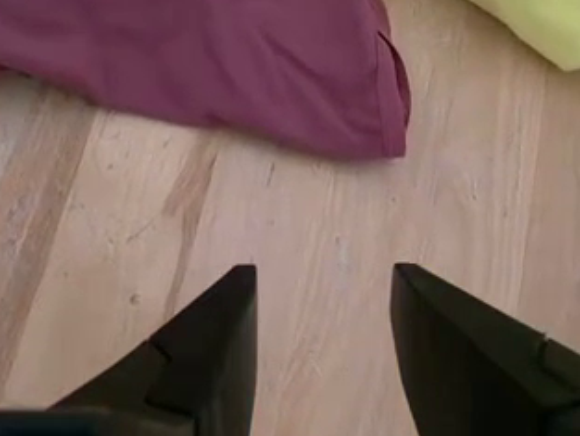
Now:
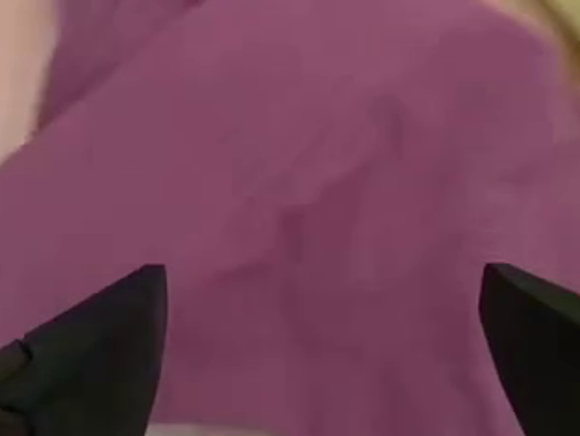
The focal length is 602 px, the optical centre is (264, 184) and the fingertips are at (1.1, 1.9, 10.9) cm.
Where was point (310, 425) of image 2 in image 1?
[108, 87]
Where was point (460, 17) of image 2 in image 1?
out of view
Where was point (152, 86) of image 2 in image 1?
out of view
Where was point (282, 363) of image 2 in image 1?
[82, 39]
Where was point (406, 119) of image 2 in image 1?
out of view
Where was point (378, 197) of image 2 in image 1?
out of view
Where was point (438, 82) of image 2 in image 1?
out of view
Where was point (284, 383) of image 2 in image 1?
[85, 53]
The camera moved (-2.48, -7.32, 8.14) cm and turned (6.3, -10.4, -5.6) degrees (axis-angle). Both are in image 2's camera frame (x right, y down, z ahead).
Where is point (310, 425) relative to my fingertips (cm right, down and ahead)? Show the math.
Match in image 1: (108, 87)
Lens distortion: small
With the camera's turn undone = (108, 87) rotated by (-6.3, 10.4, 5.6) degrees = (228, 147)
Disparity in y = 147 − 425 = -278 px
Pixels from centre = 147 − 184 = -37 px
Depth = (focal length × move down − pixels from centre × move ahead) ÷ disparity = (602 × (-7.32) − (-37) × 8.14) ÷ (-278) = (-4406.64 − (-301.18)) ÷ (-278) = -4105.46 ÷ (-278) = 14.8 cm
Right of the camera = (x − centre x) × depth ÷ focal length = (310 − 264) × 14.8 ÷ 602 = 1.1 cm
Down from the camera = (y − centre y) × depth ÷ focal length = (425 − 184) × 14.8 ÷ 602 = 5.9 cm
Offset = (right, down, depth) − fingertips = (1.1, 5.9, 14.8) − (1.1, 1.9, 10.9) = (0.0, 4.0, 3.9) cm
Would closing now pinch that exact spot? no
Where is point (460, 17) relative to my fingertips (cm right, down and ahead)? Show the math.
Match in image 1: out of view, so can't triangulate
Depth by eye ≈ 15.3 cm
Right of the camera = (x − centre x) × depth ÷ focal length = (460 − 264) × 15.3 ÷ 602 = 5.0 cm
Down from the camera = (y − centre y) × depth ÷ focal length = (17 − 184) × 15.3 ÷ 602 = -4.2 cm
Offset = (right, down, depth) − fingertips = (5.0, -4.2, 15.3) − (1.1, 1.9, 10.9) = (3.9, -6.1, 4.4) cm
Would closing now pinch that exact spot? no
